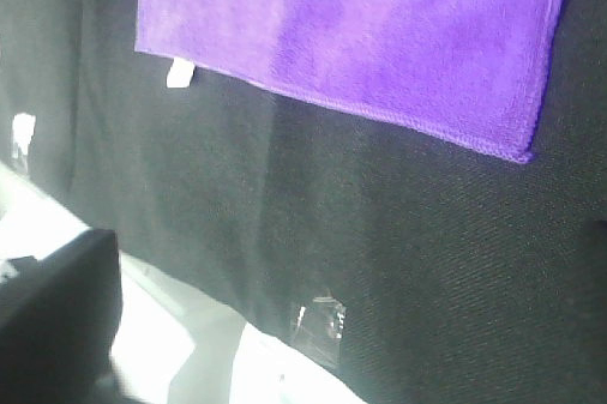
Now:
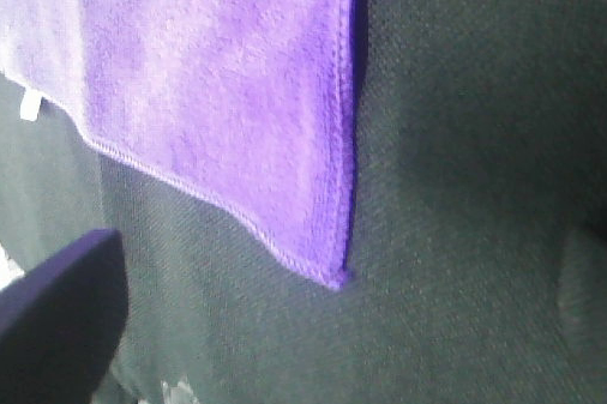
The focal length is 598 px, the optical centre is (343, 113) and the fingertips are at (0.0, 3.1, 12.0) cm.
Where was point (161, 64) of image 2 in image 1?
[363, 19]
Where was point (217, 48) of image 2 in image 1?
[430, 1]
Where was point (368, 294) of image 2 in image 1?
[550, 167]
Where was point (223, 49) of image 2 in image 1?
[436, 1]
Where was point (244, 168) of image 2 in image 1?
[436, 90]
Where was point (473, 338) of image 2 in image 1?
out of view
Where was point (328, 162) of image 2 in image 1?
[530, 69]
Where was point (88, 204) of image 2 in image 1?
[230, 156]
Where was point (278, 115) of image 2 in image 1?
[483, 43]
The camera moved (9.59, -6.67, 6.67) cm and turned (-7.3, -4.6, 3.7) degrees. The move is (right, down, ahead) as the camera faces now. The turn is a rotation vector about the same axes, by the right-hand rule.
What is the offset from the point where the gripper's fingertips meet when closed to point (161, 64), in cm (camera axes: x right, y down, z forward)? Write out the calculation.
Match in image 1: (363, 19)
Lens distortion: small
With the camera's turn undone = (363, 19) rotated by (7.3, 4.6, -3.7) degrees = (404, -65)
Parallax in x = 404 - 161 = 243 px
Pixels from centre = 404 - 343 = 61 px
Depth = (focal length × move right - pixels from centre × move ahead) / parallax = (598 × 9.59 - 61 × 6.67) / 243 = (5734.82 - 406.87) / 243 = 5327.95 / 243 = 21.9 cm
Right of the camera = (x - centre x) × depth / focal length = (161 - 343) × 21.9 / 598 = -6.7 cm
Down from the camera = (y - centre y) × depth / focal length = (64 - 113) × 21.9 / 598 = -1.8 cm
Offset = (right, down, depth) - fingertips = (-6.7, -1.8, 21.9) - (0.0, 3.1, 12.0) = (-6.7, -4.9, 9.9) cm
Would the fingertips close on that exact spot? no
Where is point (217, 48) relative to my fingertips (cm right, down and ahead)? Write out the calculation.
Match in image 1: (430, 1)
Lens distortion: small
With the camera's turn undone = (430, 1) rotated by (7.3, 4.6, -3.7) degrees = (473, -90)
Parallax in x = 473 - 217 = 256 px
Pixels from centre = 473 - 343 = 130 px
Depth = (focal length × move right - pixels from centre × move ahead) / parallax = (598 × 9.59 - 130 × 6.67) / 256 = (5734.82 - 867.1) / 256 = 4867.72 / 256 = 19.0 cm
Right of the camera = (x - centre x) × depth / focal length = (217 - 343) × 19.0 / 598 = -4.0 cm
Down from the camera = (y - centre y) × depth / focal length = (48 - 113) × 19.0 / 598 = -2.1 cm
Offset = (right, down, depth) - fingertips = (-4.0, -2.1, 19.0) - (0.0, 3.1, 12.0) = (-4.0, -5.2, 7.0) cm
Would the fingertips close on that exact spot? no
